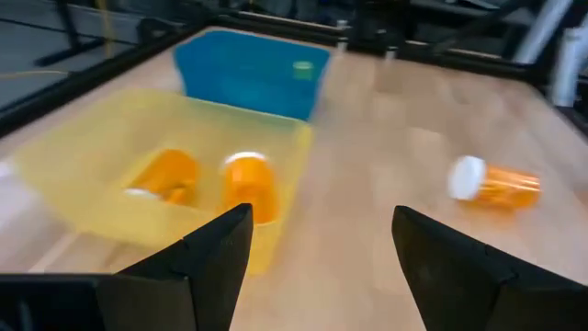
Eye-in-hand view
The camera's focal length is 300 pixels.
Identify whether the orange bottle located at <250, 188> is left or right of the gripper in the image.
left
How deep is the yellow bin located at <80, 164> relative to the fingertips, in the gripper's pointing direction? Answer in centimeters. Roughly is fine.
13 cm
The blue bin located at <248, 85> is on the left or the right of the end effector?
left
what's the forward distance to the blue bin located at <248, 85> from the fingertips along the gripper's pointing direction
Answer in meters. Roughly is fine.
0.28 m
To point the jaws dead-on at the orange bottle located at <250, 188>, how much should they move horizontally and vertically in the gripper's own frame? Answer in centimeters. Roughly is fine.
left: 5 cm, down: 4 cm
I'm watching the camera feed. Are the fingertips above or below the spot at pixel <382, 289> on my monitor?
above
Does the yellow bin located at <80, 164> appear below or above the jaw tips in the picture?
above
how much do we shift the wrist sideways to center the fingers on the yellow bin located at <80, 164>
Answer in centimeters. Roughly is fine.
left: 19 cm
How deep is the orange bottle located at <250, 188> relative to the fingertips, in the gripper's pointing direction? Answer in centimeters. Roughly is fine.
11 cm
